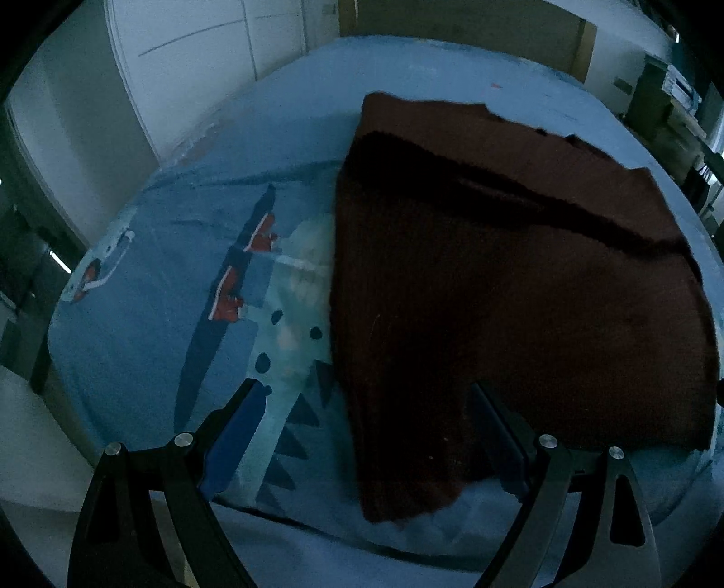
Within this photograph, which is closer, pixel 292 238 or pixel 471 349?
pixel 471 349

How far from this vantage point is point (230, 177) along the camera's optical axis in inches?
11.25

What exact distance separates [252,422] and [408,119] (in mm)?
280

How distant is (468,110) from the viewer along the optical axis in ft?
1.069

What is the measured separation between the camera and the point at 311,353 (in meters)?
0.185

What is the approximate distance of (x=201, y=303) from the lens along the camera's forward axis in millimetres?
208

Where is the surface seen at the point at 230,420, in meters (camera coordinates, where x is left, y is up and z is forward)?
(0.044, -0.038, 0.081)

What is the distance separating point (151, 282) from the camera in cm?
22.5

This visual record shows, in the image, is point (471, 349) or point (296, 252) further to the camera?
point (296, 252)

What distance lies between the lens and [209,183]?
0.285m

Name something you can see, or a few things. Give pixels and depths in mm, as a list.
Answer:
- bed [150,289]: 220 mm

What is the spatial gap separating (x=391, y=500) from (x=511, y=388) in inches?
3.96

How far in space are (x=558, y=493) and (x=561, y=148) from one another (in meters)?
0.358

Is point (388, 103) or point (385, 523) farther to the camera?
point (388, 103)

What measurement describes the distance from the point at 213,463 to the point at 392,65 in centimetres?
93.6

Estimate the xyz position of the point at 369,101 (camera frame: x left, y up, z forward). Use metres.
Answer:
(-0.007, 0.240, 0.266)

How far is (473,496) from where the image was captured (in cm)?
13.7

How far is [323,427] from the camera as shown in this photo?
0.538 feet
